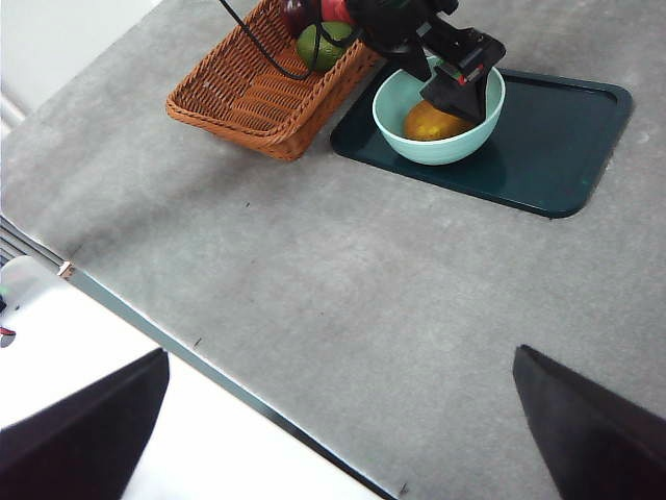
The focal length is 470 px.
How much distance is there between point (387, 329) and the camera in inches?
15.19

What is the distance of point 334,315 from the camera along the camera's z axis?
406 mm

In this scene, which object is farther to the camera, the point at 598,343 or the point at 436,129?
the point at 436,129

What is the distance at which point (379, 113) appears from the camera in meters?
0.443

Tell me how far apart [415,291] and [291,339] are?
0.374 ft

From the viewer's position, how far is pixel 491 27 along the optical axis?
22.05 inches

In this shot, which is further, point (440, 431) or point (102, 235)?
point (102, 235)

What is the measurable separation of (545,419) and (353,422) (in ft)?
0.873

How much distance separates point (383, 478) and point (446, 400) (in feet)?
0.230

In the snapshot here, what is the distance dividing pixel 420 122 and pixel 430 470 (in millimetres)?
293

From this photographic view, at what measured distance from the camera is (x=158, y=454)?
14.97 inches

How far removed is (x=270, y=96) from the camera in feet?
1.939

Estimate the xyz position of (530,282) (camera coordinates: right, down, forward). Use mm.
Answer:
(150, 27, 375)

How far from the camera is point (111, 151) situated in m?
0.633

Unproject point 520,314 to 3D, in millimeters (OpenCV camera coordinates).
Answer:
(139, 51, 364)

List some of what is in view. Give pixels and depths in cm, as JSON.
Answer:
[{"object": "worktop", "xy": [343, 271], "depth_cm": 42.8}]

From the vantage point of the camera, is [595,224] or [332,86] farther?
[332,86]

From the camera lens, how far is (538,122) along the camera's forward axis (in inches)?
17.99
